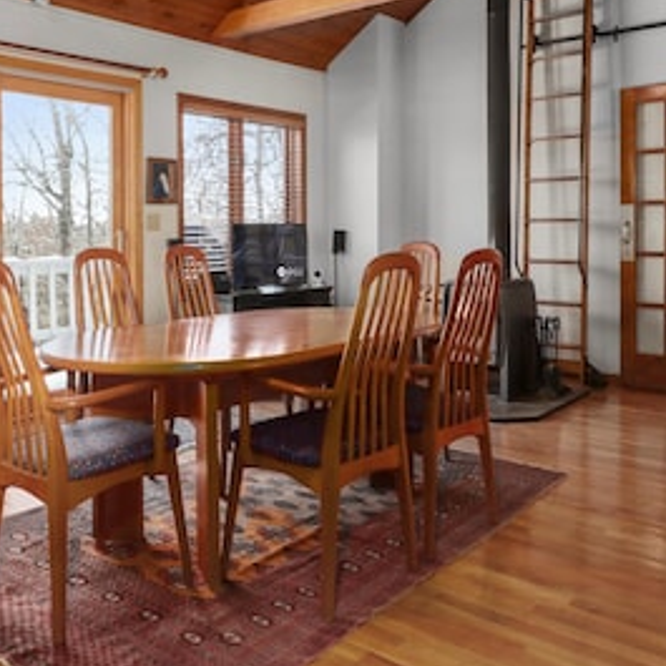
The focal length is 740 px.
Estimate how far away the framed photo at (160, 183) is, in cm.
501.2
